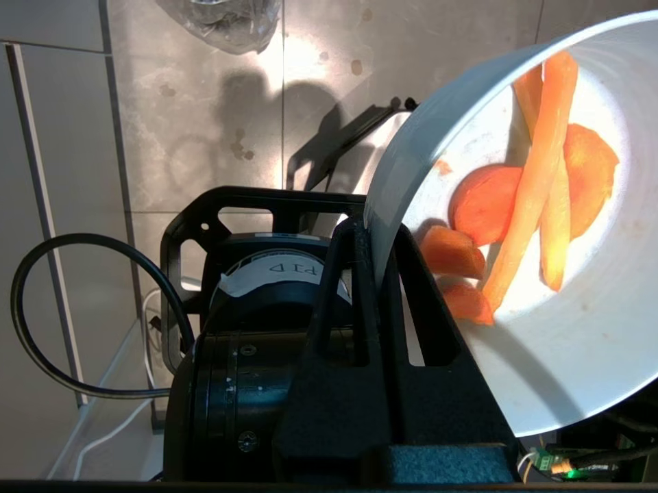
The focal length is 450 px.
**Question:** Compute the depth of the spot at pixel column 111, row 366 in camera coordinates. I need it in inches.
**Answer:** 35.5in

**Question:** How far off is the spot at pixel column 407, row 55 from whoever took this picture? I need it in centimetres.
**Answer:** 103.0cm

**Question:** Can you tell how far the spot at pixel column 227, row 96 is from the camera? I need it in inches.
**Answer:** 40.0in

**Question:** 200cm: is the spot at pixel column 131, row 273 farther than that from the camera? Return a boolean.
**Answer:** false

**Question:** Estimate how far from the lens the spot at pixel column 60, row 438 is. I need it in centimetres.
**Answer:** 68.4cm

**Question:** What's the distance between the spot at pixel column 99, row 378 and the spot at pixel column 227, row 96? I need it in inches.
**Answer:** 25.5in

